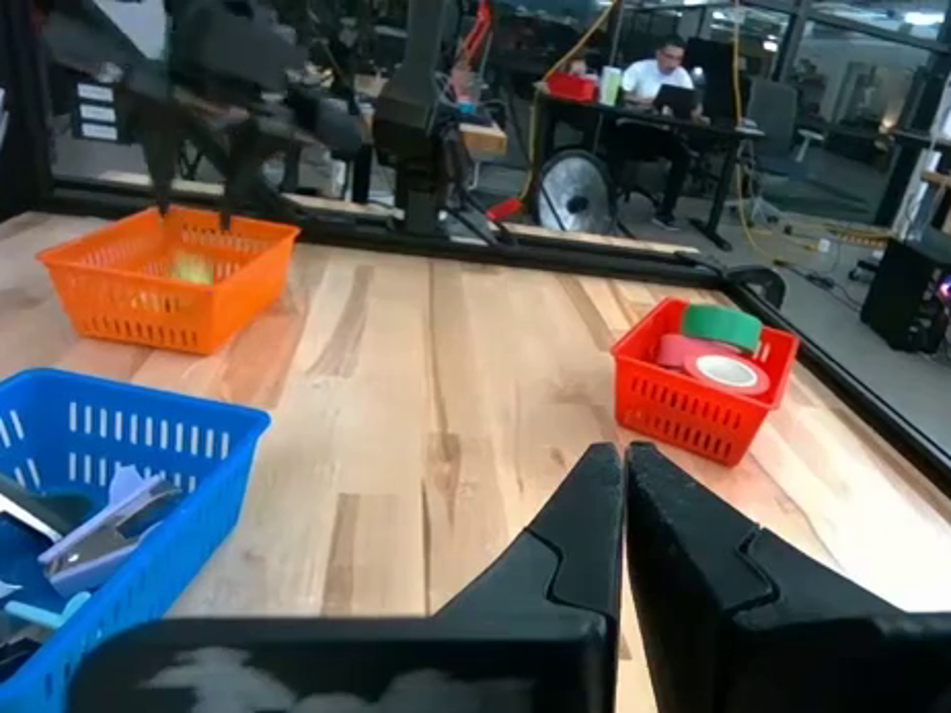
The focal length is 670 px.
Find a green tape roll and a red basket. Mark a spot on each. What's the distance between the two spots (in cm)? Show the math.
Green tape roll: pixel (724, 325), depth: about 52.6 cm
Red basket: pixel (682, 411), depth: about 45.7 cm
Offset across the image: about 7.7 cm
Depth offset = 52.6 - 45.7 = 6.9 cm
Distance = sqrt(offset across the image^2 + depth offset^2) = sqrt(7.7^2 + 6.9^2) = 10.3 cm
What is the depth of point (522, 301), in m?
0.671
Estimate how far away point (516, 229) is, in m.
0.838
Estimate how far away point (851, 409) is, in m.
0.595
